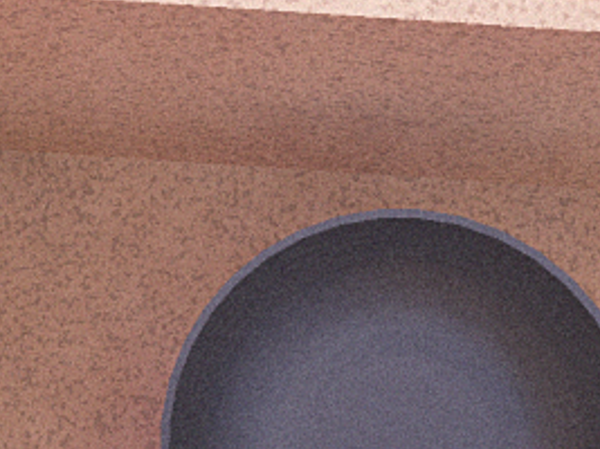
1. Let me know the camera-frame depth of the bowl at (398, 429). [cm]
About 57.2 cm.
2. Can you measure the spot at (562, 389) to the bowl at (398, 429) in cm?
About 5.9 cm.
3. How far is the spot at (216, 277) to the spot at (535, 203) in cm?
About 13.9 cm.
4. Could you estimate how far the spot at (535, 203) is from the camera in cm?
About 68.9 cm.
